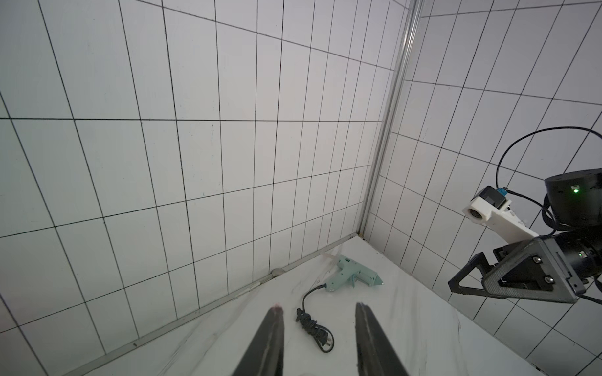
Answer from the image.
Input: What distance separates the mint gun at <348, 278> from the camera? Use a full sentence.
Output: The mint gun at <348, 278> lies at roughly 69.4 centimetres from the camera.
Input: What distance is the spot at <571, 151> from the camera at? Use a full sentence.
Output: The camera sees the spot at <571, 151> at a depth of 46.1 centimetres.
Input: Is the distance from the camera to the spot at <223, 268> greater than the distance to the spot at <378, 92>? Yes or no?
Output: no
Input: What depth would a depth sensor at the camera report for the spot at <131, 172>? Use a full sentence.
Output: The spot at <131, 172> lies at roughly 40.8 centimetres from the camera.
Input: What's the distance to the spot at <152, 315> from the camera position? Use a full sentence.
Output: The image puts the spot at <152, 315> at a depth of 52.2 centimetres.
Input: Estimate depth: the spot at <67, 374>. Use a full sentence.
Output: The camera sees the spot at <67, 374> at a depth of 44.8 centimetres.
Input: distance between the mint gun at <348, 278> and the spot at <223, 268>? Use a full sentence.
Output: As the crow flies, the mint gun at <348, 278> to the spot at <223, 268> is 37.6 centimetres.
